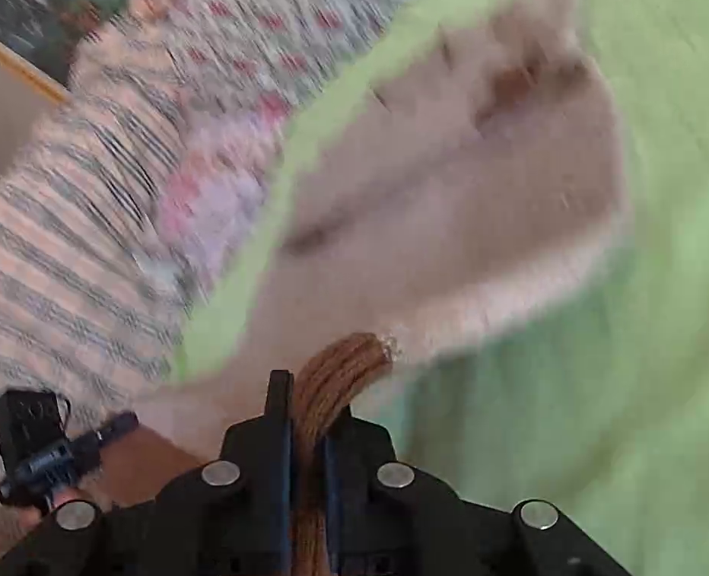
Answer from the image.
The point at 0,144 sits 189.8 cm from the camera.
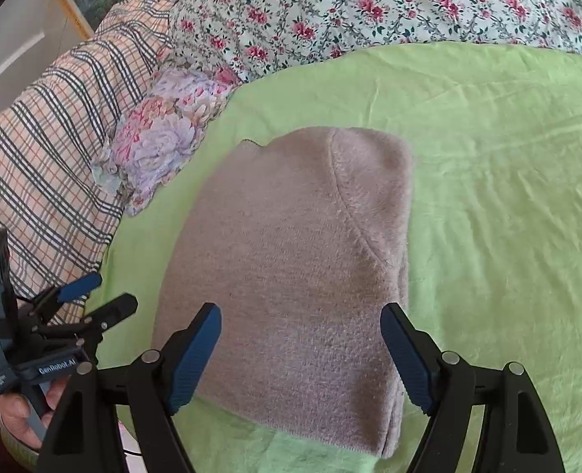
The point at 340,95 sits 37.1 cm from the camera.
